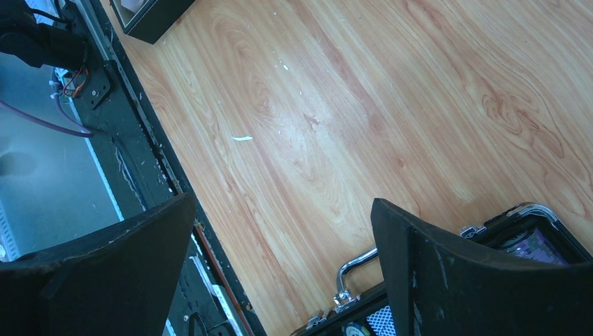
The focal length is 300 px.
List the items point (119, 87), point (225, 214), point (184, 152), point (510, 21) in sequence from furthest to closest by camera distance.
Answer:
point (119, 87)
point (184, 152)
point (225, 214)
point (510, 21)

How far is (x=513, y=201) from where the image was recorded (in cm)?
27.4

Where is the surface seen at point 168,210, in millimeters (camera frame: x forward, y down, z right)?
(122, 18, -51)

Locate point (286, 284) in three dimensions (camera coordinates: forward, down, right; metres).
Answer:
(0.377, 0.149, -0.009)

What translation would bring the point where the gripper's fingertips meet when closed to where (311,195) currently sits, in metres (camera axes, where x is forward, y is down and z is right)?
(0.209, 0.017, 0.028)

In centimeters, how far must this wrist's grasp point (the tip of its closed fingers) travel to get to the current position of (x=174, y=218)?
5.0

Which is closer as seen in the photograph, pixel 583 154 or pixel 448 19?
pixel 583 154

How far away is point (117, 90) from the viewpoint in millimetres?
497

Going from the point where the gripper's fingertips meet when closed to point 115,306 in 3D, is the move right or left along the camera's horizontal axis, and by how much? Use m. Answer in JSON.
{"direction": "left", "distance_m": 0.045}

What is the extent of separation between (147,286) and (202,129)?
1.131 ft

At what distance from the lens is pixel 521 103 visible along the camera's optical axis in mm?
269

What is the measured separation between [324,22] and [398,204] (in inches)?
8.72

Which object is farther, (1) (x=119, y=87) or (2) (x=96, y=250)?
(1) (x=119, y=87)

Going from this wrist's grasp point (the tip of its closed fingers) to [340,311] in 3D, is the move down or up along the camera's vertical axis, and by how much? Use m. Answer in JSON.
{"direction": "down", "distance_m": 0.132}

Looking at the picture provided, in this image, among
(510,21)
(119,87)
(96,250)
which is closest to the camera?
(96,250)

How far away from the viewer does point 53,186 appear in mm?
582

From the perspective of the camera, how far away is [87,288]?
7.4 cm

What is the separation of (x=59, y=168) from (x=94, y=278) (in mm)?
637

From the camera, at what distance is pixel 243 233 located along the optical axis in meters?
0.401

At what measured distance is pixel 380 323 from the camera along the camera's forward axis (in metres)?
0.305

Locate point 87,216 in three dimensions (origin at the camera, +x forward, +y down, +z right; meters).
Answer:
(0.539, 0.091, -0.373)

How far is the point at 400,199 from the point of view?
316 millimetres

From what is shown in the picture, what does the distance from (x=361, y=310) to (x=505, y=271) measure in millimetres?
282

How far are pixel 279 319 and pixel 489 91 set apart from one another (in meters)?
0.351

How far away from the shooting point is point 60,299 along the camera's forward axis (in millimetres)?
65

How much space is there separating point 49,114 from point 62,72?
8.9 cm

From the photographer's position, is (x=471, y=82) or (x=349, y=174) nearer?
(x=471, y=82)
